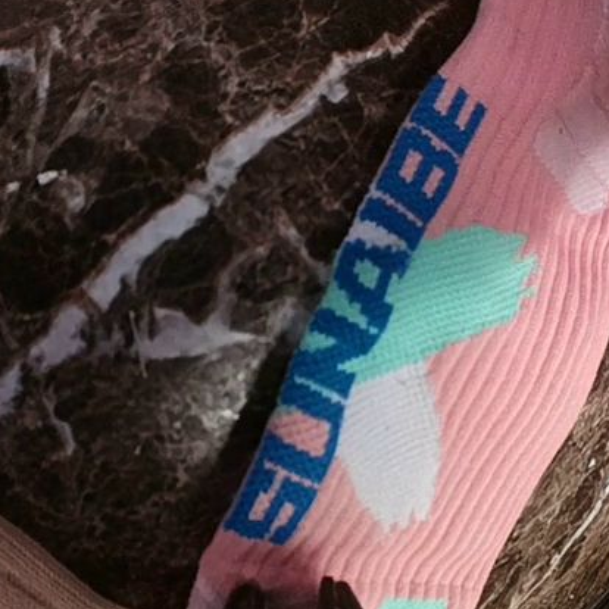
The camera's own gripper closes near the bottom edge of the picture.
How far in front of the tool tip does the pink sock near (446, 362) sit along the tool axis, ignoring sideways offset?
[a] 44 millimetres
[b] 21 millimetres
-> b
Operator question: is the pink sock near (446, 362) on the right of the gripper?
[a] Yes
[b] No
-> a
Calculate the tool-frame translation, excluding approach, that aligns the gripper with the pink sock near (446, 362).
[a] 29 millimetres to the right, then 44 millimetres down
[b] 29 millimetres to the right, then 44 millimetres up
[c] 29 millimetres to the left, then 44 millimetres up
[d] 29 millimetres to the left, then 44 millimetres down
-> b
